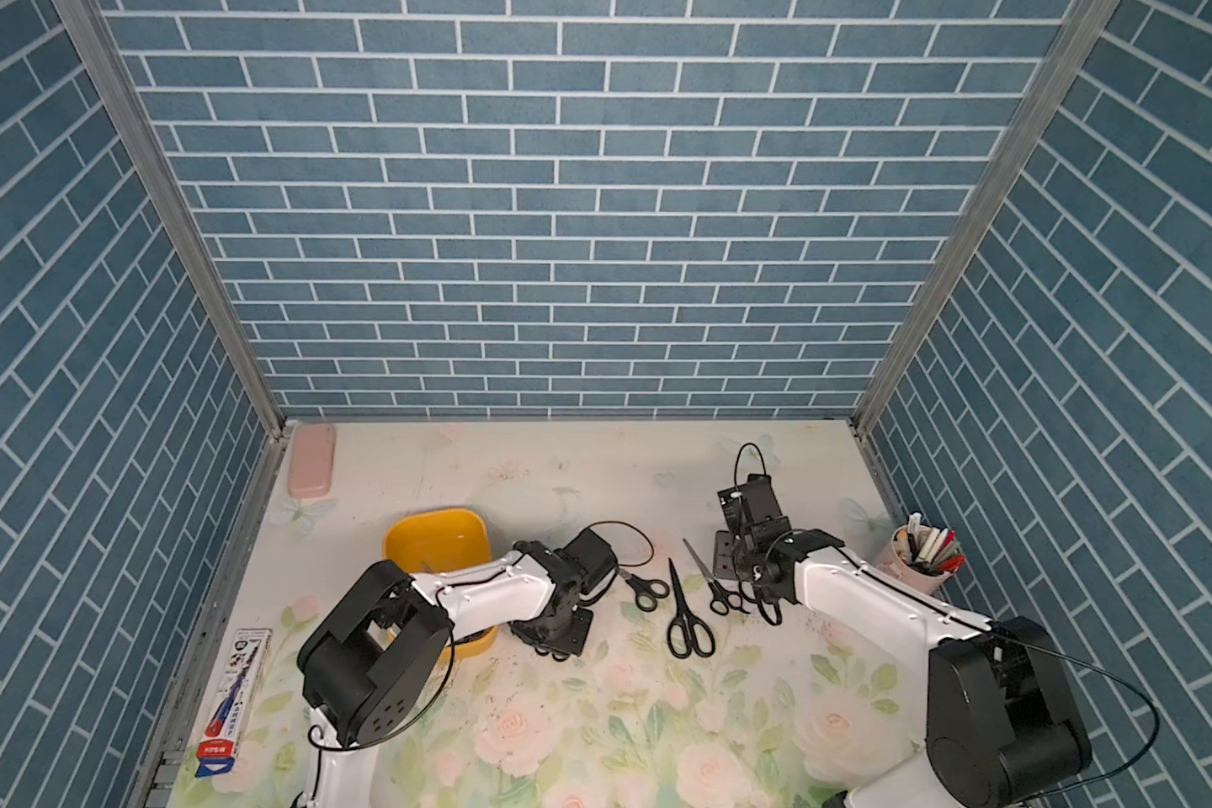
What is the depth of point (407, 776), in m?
0.82
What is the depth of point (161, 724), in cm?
90.4
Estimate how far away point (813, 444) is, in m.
1.22
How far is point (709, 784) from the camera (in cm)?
81.7
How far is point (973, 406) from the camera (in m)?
0.97
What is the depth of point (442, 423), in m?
1.25
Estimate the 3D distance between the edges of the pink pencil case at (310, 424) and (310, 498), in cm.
16.9
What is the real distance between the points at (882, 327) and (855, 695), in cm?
64.2
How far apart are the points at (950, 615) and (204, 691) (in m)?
0.93
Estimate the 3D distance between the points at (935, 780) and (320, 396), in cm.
113.5
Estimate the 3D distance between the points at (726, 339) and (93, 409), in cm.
97.1
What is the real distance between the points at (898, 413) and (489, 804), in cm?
98.7
